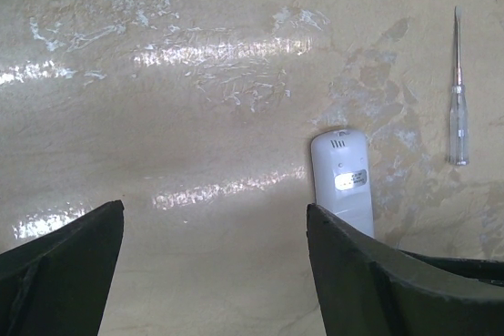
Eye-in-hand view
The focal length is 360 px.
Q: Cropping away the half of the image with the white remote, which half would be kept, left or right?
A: left
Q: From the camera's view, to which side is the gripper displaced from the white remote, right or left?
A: left
